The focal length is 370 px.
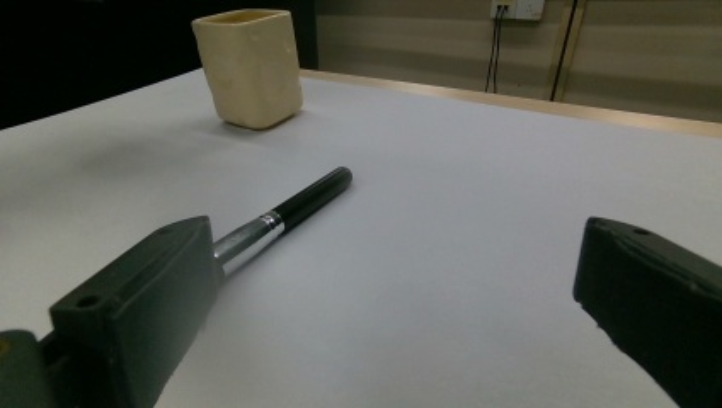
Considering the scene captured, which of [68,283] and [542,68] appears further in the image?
[542,68]

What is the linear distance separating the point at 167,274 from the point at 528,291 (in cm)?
18.8

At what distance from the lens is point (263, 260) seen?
234 mm

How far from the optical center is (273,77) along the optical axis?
381 millimetres

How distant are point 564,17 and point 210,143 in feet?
4.307

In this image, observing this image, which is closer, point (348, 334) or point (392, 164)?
point (348, 334)

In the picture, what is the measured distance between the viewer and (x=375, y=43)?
158.5 cm

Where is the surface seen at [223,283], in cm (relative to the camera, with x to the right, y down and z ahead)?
(-8.1, 4.7, 21.9)

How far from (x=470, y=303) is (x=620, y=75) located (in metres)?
1.412

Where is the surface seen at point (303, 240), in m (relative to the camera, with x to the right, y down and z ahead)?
(-0.038, 0.025, 0.248)

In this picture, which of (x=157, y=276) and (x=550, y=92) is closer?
(x=157, y=276)

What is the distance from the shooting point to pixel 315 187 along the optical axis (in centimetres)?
27.4

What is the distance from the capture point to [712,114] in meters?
1.175

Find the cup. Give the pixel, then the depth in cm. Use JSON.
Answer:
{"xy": [249, 70], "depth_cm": 36.0}

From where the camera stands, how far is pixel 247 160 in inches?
13.68

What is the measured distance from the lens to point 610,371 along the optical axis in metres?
0.162

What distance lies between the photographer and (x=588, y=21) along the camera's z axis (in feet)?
3.964

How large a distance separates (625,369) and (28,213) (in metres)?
0.412
